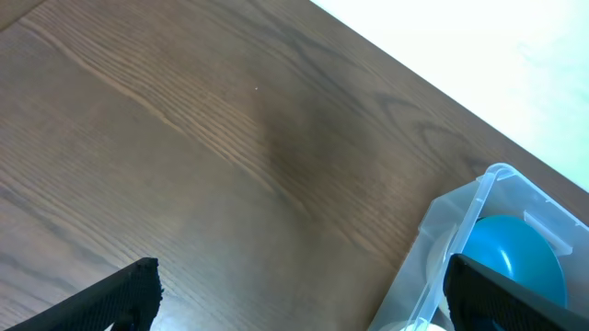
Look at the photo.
The container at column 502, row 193 within 100 cm of the fingers' ends?
yes

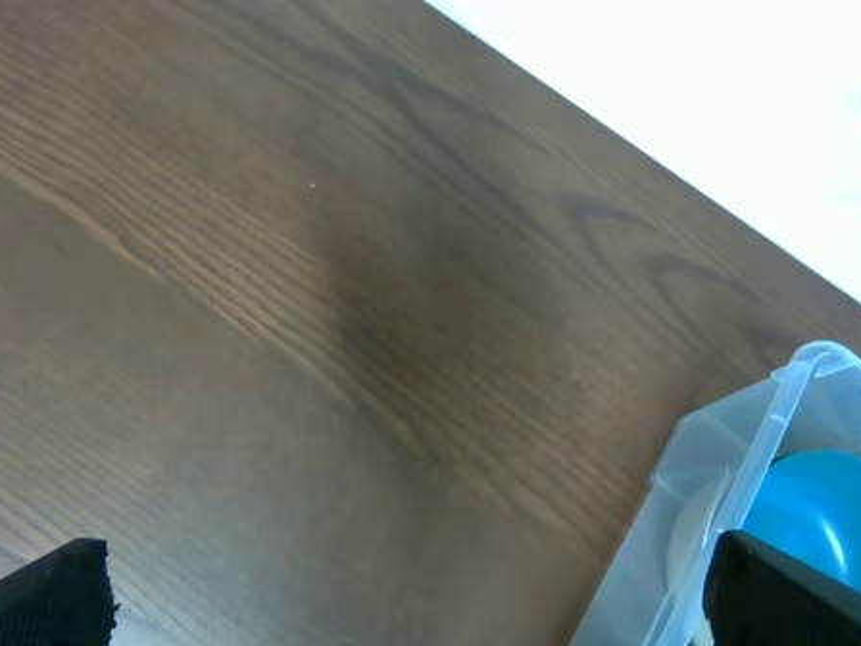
The container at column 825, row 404 within 30 cm of the fingers' ends?
no

